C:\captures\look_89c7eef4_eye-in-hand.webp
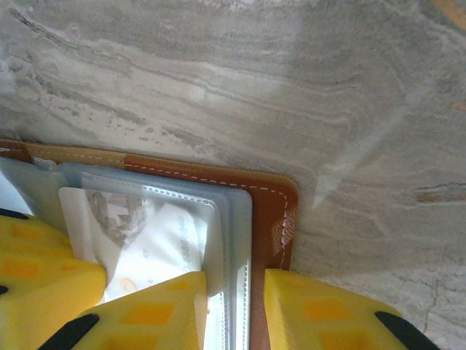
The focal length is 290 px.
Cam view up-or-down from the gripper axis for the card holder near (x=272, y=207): Up
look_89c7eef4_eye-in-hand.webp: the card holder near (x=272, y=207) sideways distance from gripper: Right 1.0 cm
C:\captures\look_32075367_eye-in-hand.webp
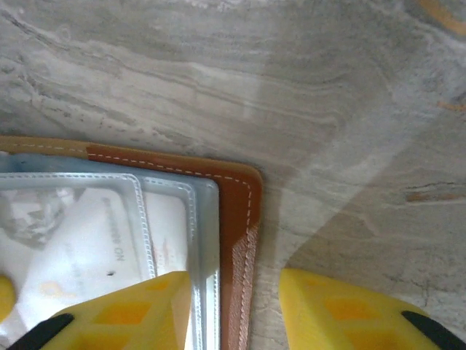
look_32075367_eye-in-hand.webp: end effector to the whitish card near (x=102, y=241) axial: 0.7 cm
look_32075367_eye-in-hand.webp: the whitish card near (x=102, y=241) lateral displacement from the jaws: Left 4.5 cm
